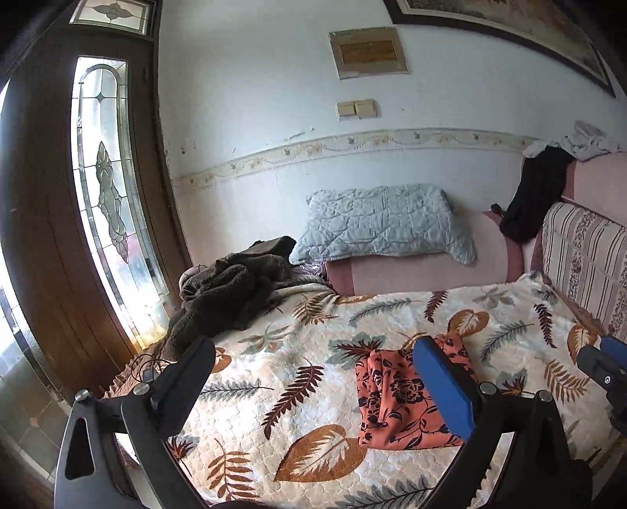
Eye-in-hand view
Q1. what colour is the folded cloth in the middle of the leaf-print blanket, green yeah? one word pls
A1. Orange

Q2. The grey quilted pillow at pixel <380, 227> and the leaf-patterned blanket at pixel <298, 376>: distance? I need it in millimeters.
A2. 511mm.

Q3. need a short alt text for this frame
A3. Leaf-print bedding beside a decorative glass door

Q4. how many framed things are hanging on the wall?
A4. Two frames

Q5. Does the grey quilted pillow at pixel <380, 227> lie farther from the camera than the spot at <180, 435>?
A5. Yes.

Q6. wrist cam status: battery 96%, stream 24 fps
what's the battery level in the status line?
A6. The battery is at 96%.

